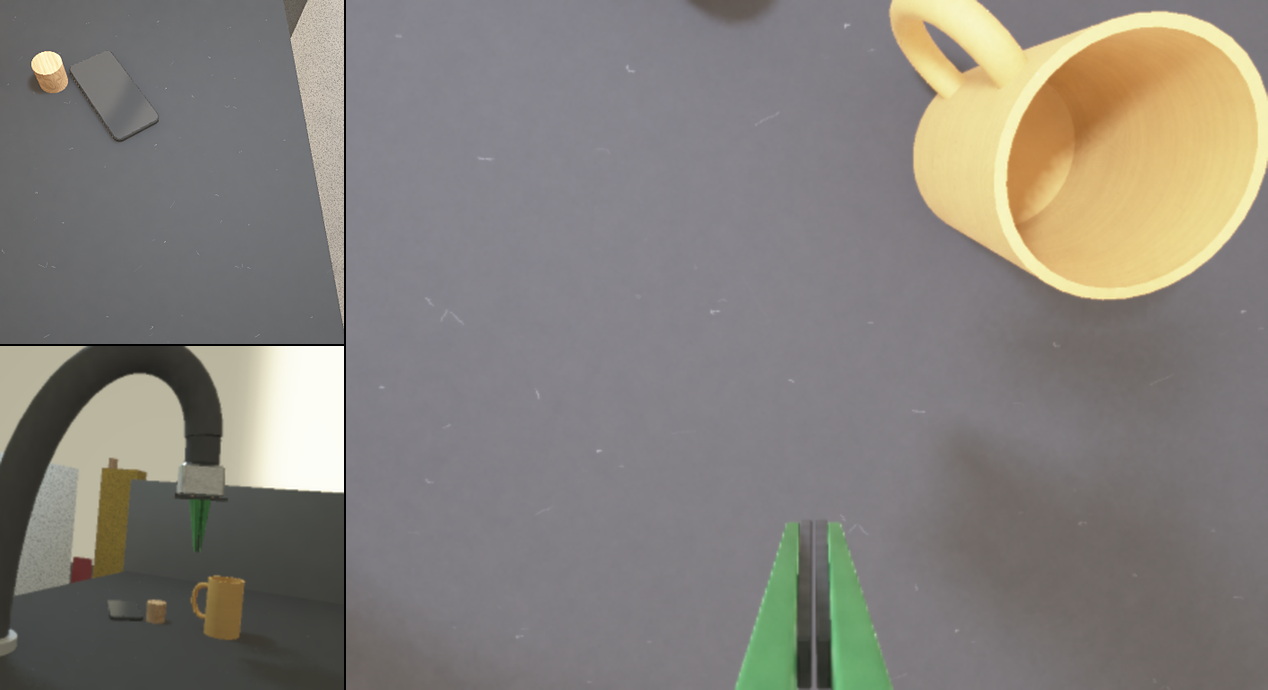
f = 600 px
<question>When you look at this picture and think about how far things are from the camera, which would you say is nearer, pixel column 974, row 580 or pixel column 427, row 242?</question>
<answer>pixel column 427, row 242</answer>
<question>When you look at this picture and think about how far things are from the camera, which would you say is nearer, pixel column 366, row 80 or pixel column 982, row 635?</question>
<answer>pixel column 366, row 80</answer>
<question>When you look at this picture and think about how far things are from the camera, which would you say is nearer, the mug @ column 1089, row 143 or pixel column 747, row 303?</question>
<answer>the mug @ column 1089, row 143</answer>
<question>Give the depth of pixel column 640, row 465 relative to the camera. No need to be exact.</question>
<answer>approx. 29 cm</answer>
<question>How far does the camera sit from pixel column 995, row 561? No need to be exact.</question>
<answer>approx. 32 cm</answer>
